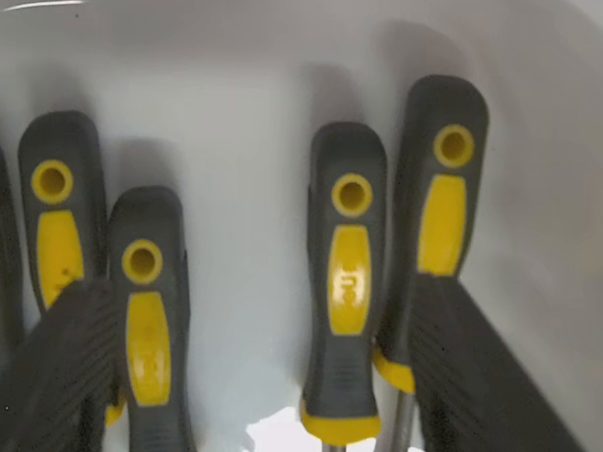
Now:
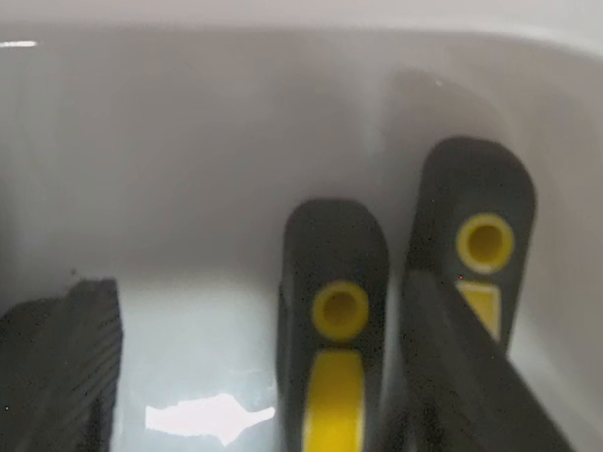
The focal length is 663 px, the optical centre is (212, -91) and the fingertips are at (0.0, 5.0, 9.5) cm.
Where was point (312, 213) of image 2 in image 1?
[331, 128]
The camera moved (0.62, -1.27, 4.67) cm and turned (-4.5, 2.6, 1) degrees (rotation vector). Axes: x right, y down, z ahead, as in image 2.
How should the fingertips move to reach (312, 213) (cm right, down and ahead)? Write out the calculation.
In image 1: (331, 128)
Lens distortion: small
Corrected for the turn = (331, 128) rotated by (4.5, -2.6, -1) degrees = (301, 68)
Disparity in y = 68 - 213 = -145 px
Pixels from centre = 68 - (-91) = 159 px
Depth = (focal length · move down - pixels from centre · move ahead) / disparity = (663 · (-1.27) - 159 · 4.67) / (-145) = (-842.01 - 742.53) / (-145) = -1584.54 / (-145) = 10.9 cm
Right of the camera ≈ 1.6 cm
Down from the camera ≈ 4.7 cm
From the fingertips = (right, down, depth) - fingertips = (1.6, 4.7, 10.9) - (0.0, 5.0, 9.5) = (1.6, -0.3, 1.4) cm
Between the fingers? maybe
